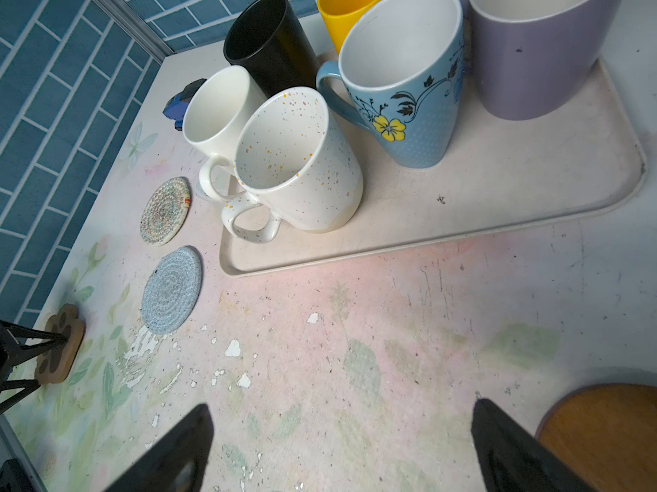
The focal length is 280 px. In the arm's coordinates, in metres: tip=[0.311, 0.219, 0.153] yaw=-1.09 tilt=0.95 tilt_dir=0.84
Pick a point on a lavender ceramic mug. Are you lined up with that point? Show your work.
Lavender ceramic mug: pixel (536, 39)
Spot straight below the gripper: (416, 395)
Gap right in the image ≈ 0.111 m
Gap up in the image ≈ 0.190 m
Image right, in the arm's axes = (cos(yaw), sin(yaw)) = (cos(-1.09), sin(-1.09)) = (0.462, -0.887)
Image up, in the arm's axes = (-sin(yaw), cos(yaw)) = (0.887, 0.462)
Move = gap right × image right + gap up × image up = 0.111 × (0.462, -0.887) + 0.190 × (0.887, 0.462) = (0.220, -0.011) m
Target = tip + move = (0.311, 0.219) + (0.220, -0.011) = (0.531, 0.208) m
Length of the move = √(0.220² + (-0.011)²) = 0.220 m
Lined up (within 0.02 m)? 0.220 ≥ 0.02, so no
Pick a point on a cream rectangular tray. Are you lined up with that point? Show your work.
Cream rectangular tray: pixel (552, 168)
Spot straight below the gripper: (416, 395)
Gap right in the image ≈ 0.122 m
Gap up in the image ≈ 0.150 m
Image right, in the arm's axes = (cos(yaw), sin(yaw)) = (cos(-1.09), sin(-1.09)) = (0.462, -0.887)
Image up, in the arm's axes = (-sin(yaw), cos(yaw)) = (0.887, 0.462)
Move = gap right × image right + gap up × image up = 0.122 × (0.462, -0.887) + 0.150 × (0.887, 0.462) = (0.189, -0.039) m
Target = tip + move = (0.311, 0.219) + (0.189, -0.039) = (0.500, 0.180) m
Length of the move = √(0.189² + (-0.039)²) = 0.193 m
Lined up (within 0.02 m)? 0.193 ≥ 0.02, so no
